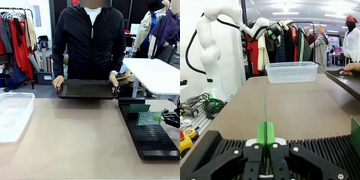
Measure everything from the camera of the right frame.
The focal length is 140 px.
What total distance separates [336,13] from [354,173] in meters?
6.01

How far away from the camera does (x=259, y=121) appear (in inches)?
15.54

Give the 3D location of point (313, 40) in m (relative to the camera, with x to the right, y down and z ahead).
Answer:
(1.107, -1.271, 3.167)

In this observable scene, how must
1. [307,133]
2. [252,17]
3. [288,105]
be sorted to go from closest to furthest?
[307,133], [288,105], [252,17]

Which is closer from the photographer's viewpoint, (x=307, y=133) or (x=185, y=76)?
(x=307, y=133)

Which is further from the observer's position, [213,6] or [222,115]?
[213,6]

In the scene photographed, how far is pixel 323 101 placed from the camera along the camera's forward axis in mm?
516

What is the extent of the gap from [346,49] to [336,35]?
5975 mm

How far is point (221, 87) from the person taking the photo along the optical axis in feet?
3.09

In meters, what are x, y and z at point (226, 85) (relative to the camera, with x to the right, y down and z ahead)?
(-0.674, -0.069, 2.020)

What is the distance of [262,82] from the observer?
86.6 centimetres

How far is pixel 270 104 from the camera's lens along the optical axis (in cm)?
51.6

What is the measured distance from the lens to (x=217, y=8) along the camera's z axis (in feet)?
2.48

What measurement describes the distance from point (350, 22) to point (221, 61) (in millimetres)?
2294

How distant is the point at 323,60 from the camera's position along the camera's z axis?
3106 mm

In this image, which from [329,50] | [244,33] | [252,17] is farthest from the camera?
[329,50]

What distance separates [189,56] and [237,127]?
1.96 metres

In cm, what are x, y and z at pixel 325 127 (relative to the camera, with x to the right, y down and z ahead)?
(15.3, 10.0, 33.9)

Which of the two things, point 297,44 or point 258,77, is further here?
point 297,44

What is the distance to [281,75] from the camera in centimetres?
79.1

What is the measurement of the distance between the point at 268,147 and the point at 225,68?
1.98m

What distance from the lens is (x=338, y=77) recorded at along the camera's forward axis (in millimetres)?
583

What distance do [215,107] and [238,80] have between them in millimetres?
1348
